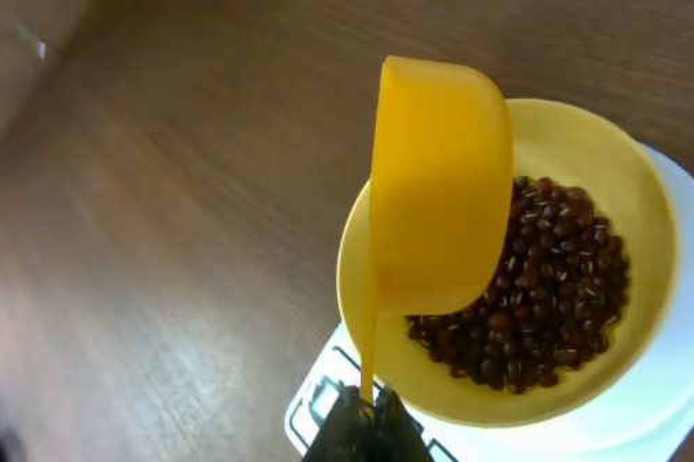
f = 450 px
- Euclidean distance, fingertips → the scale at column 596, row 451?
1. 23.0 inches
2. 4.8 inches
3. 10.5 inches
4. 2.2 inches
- 2. 4.8 inches
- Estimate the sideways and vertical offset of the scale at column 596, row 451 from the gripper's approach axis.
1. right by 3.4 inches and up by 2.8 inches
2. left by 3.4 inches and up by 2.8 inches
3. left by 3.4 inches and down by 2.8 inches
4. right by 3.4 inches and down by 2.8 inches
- 4. right by 3.4 inches and down by 2.8 inches
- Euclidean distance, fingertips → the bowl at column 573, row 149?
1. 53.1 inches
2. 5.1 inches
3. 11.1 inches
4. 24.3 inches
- 2. 5.1 inches
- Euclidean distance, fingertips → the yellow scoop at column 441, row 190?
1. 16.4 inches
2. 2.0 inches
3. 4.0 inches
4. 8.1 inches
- 2. 2.0 inches
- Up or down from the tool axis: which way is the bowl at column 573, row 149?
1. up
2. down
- 1. up
